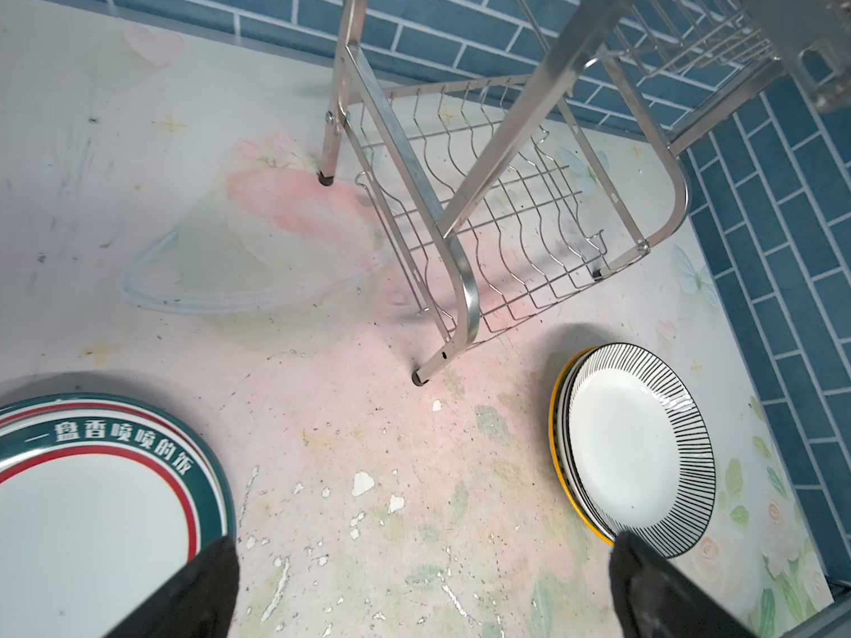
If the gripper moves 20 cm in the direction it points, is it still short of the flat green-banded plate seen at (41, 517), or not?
No.
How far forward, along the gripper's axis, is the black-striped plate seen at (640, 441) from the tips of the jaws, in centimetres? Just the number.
26.7
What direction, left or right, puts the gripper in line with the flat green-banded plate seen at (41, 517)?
left
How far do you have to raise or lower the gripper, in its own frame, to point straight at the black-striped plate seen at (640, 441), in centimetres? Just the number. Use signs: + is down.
22.0
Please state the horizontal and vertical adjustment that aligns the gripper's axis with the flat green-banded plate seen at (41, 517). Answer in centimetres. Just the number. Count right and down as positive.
[-24.8, 12.7]
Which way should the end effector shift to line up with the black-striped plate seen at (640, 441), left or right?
right
